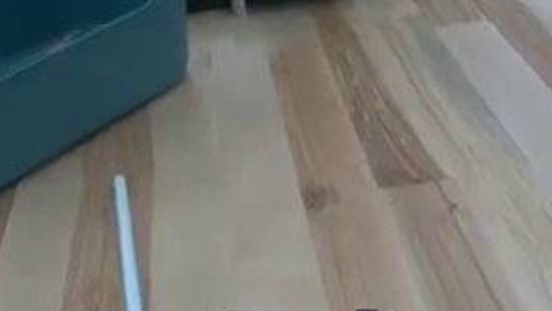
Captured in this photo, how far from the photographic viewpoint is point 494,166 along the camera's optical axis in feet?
1.271

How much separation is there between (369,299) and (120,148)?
0.697 feet

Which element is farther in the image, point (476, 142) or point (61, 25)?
point (61, 25)

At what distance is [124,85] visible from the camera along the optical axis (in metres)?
0.453

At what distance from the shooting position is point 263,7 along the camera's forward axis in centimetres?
61.0

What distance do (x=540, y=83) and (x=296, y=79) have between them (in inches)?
6.58

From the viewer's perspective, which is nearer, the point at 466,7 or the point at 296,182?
the point at 296,182

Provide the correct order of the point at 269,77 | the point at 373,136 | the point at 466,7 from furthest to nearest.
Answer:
the point at 466,7 > the point at 269,77 > the point at 373,136

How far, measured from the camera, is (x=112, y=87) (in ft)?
1.462

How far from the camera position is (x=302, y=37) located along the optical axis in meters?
0.552

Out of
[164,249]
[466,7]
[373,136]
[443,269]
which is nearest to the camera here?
[443,269]

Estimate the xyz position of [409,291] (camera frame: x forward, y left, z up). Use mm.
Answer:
(316, -64, -66)

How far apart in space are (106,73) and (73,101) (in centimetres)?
2.9

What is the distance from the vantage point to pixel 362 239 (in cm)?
34.9

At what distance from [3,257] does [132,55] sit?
16.2 centimetres

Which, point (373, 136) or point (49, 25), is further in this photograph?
point (49, 25)

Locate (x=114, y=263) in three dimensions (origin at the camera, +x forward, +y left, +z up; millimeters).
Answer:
(352, 89, -59)

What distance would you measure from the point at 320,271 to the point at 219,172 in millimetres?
109

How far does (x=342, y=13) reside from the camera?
1.901 ft

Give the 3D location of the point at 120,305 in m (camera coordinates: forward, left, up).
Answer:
(0.325, 0.080, -0.077)

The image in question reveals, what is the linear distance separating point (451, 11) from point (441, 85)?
120 millimetres

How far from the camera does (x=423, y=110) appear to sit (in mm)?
443

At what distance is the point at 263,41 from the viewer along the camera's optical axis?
553 millimetres
